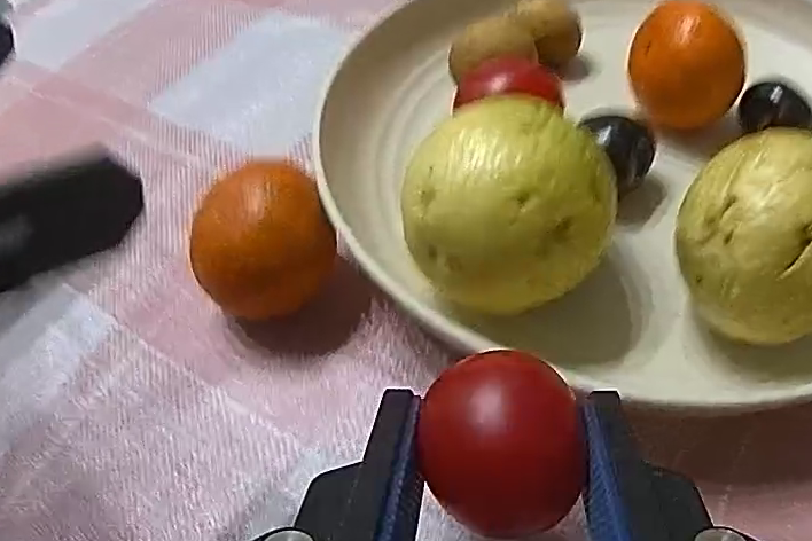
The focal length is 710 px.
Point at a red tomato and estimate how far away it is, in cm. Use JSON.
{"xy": [500, 452], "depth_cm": 10.4}
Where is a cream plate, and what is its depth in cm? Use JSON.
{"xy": [627, 332], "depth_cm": 17.0}
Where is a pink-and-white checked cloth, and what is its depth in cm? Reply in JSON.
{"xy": [131, 446], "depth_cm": 15.5}
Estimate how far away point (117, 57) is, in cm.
27.8
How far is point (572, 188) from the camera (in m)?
0.143
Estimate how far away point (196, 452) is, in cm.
15.4
